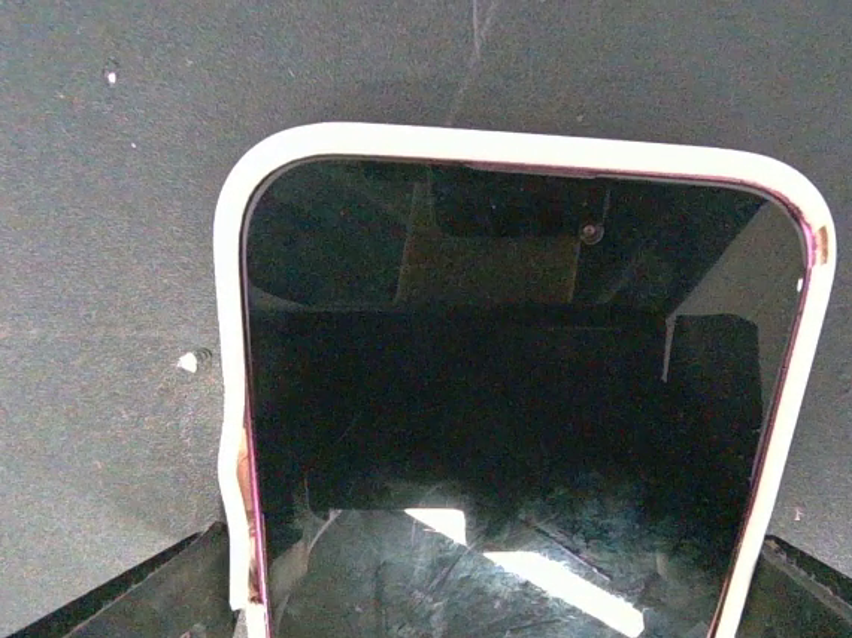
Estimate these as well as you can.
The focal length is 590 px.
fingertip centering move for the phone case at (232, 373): 3.3 cm left and 3.7 cm up.
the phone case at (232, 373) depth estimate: 7.7 cm.
